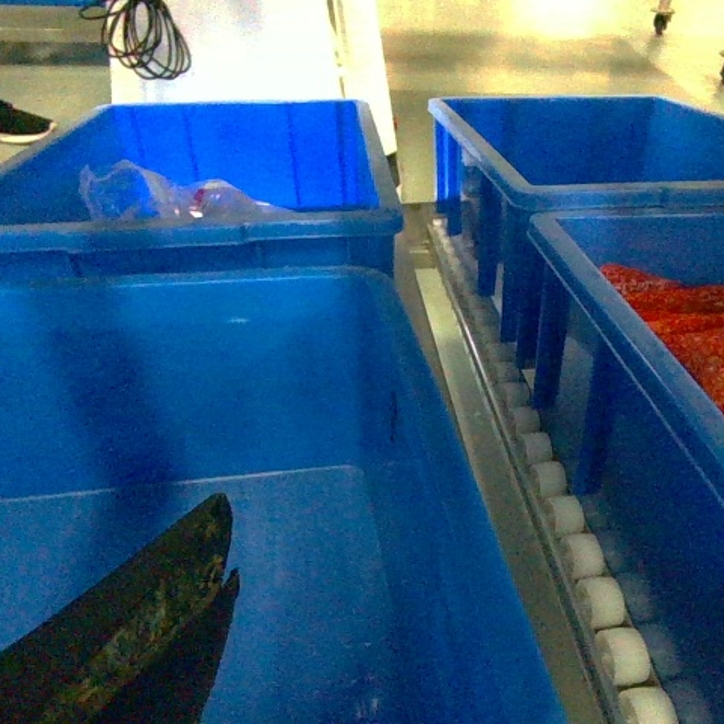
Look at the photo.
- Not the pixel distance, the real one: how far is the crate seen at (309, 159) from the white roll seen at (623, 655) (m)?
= 0.757
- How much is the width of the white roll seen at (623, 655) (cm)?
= 2.6
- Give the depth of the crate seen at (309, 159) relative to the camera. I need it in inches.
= 34.2
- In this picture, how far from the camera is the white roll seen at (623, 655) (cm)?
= 35.0
